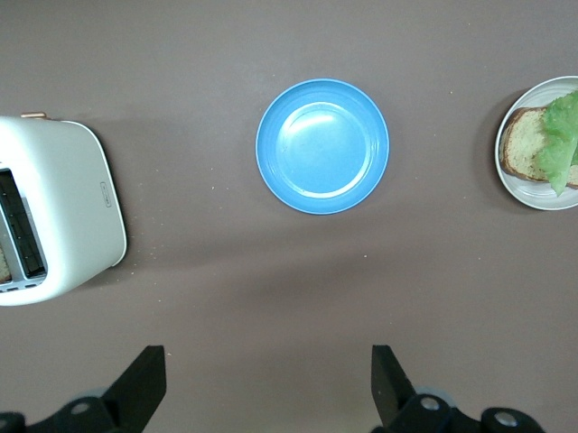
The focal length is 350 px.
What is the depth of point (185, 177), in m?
0.55
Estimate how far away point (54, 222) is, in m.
0.40
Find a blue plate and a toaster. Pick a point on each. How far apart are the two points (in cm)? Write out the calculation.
Blue plate: pixel (321, 134), depth: about 53.2 cm
Toaster: pixel (63, 234), depth: about 41.2 cm
Gap across the image: about 34.9 cm
Depth gap = 53.2 - 41.2 = 12.0 cm
Total distance = sqrt(gap across the image^2 + depth gap^2) = sqrt(34.9^2 + 12.0^2) = 36.9 cm
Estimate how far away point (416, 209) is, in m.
0.57
